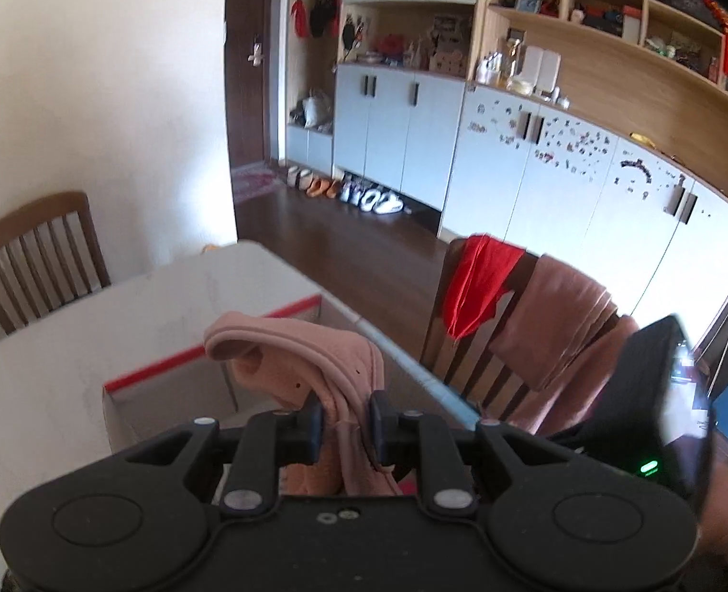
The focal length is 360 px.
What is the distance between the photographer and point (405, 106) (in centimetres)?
191.0

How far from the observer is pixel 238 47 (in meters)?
2.231

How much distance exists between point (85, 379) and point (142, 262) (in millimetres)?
956

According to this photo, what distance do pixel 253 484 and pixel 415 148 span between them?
218.4 centimetres

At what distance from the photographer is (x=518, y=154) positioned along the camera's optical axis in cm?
156.4

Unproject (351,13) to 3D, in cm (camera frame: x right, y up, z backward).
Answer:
(-6.6, 195.6, -188.5)

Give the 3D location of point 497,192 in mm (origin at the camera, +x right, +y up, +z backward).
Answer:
(708, 553, -1751)

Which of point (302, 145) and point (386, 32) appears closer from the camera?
point (386, 32)

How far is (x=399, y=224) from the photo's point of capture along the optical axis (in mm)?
2299

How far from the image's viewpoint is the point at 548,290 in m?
0.533

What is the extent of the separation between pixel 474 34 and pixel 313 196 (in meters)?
1.612

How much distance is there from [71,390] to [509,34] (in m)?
2.344

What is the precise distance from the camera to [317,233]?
212.4 centimetres

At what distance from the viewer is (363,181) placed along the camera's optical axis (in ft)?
8.238

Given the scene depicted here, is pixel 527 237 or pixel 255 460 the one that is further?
pixel 527 237

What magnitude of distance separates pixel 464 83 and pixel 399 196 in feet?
3.168

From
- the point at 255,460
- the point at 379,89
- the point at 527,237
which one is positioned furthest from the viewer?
the point at 379,89

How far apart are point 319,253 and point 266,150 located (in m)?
1.632

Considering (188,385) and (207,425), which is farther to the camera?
(188,385)

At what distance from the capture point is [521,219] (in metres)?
1.717

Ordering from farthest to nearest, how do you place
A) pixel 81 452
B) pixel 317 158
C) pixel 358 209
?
1. pixel 317 158
2. pixel 358 209
3. pixel 81 452

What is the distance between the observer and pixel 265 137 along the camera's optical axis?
114.23 inches

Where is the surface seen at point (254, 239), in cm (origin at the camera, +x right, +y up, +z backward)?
(-64.1, 34.0, -201.9)
